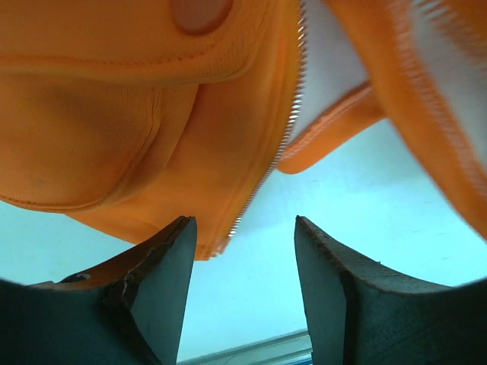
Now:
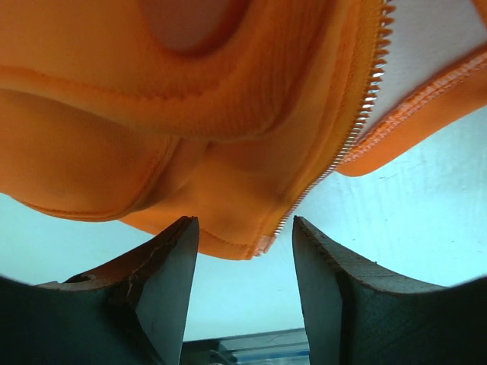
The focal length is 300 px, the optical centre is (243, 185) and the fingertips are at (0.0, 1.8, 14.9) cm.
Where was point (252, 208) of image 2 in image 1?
[211, 206]
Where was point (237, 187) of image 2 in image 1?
[197, 184]
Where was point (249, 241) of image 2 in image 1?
[207, 241]
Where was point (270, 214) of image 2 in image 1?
[226, 213]
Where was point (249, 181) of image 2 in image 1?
[208, 178]
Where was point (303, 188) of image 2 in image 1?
[254, 184]
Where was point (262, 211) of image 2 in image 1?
[219, 209]
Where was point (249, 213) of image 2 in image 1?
[207, 212]
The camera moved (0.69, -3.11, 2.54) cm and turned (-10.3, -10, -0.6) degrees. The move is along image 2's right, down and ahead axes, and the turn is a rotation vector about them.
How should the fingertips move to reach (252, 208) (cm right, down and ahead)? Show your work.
Same point in image 1: (211, 206)
Lens distortion: small
Without the rotation = (211, 206) rotated by (10.3, 10, 0.6) degrees = (264, 152)
Parallax in y = 152 - 208 = -56 px
Pixels from centre = 152 - 185 = -33 px
Depth = (focal length · move down - pixels from centre · move ahead) / parallax = (300 · (-3.11) - (-33) · 2.54) / (-56) = (-933 - (-83.82)) / (-56) = -849.18 / (-56) = 15.2 cm
Right of the camera = (x - centre x) · depth / focal length = (252 - 243) · 15.2 / 300 = 0.5 cm
Down from the camera = (y - centre y) · depth / focal length = (208 - 185) · 15.2 / 300 = 1.2 cm
Offset = (right, down, depth) - fingertips = (0.5, 1.2, 15.2) - (0.0, 1.8, 14.9) = (0.5, -0.6, 0.3) cm
Is that point where the fingertips would close? maybe
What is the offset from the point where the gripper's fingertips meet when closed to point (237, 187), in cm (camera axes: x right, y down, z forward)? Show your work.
Same point in image 1: (197, 184)
Lens distortion: small
Without the rotation = (197, 184) rotated by (10.3, 10, 0.6) degrees = (250, 129)
Parallax in y = 129 - 187 = -58 px
Pixels from centre = 129 - 185 = -56 px
Depth = (focal length · move down - pixels from centre · move ahead) / parallax = (300 · (-3.11) - (-56) · 2.54) / (-58) = (-933 - (-142.24)) / (-58) = -790.76 / (-58) = 13.6 cm
Right of the camera = (x - centre x) · depth / focal length = (237 - 243) · 13.6 / 300 = -0.3 cm
Down from the camera = (y - centre y) · depth / focal length = (187 - 185) · 13.6 / 300 = 0.1 cm
Offset = (right, down, depth) - fingertips = (-0.3, 0.1, 13.6) - (0.0, 1.8, 14.9) = (-0.3, -1.7, -1.3) cm
Is that point where the fingertips would close? no
